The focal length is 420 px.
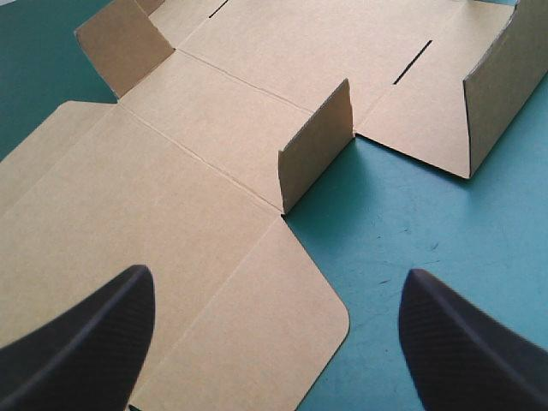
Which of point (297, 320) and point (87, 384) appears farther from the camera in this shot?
point (297, 320)

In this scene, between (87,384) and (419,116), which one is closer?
(87,384)

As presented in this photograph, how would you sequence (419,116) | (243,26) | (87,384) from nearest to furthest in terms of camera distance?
(87,384) → (419,116) → (243,26)

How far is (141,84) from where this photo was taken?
20.18 inches

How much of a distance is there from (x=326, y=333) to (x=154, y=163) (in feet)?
0.810

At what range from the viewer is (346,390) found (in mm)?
273

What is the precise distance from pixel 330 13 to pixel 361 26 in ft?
0.155

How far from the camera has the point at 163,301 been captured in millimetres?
350

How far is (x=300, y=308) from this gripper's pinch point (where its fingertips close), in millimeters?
196

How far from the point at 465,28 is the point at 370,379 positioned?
1.035ft

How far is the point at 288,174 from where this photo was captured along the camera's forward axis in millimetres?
314

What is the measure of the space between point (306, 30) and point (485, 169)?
25.0 cm

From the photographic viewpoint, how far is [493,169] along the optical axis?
12.39 inches

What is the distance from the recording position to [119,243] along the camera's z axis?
0.397 m

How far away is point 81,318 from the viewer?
0.288 feet

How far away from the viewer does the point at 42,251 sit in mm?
423

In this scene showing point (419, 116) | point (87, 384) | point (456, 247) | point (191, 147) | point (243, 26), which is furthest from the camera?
point (243, 26)

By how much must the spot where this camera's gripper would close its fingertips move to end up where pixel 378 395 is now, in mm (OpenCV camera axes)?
(64, 98, 143)

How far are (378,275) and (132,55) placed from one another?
0.374 meters

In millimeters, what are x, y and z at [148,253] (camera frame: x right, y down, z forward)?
(-111, 60, 380)

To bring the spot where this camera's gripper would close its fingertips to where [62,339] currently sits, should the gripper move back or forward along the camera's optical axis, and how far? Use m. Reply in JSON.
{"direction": "back", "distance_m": 0.043}

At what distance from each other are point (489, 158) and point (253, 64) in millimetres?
261

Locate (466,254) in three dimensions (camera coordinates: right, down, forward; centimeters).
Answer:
(13.2, 4.7, 29.1)

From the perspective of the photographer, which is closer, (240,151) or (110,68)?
(240,151)

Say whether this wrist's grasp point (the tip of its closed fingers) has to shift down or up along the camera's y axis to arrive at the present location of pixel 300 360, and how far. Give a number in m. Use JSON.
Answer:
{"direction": "down", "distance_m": 0.087}

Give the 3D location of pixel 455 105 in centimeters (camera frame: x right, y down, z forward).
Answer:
(15.2, -6.6, 35.3)

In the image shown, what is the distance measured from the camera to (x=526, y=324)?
259mm
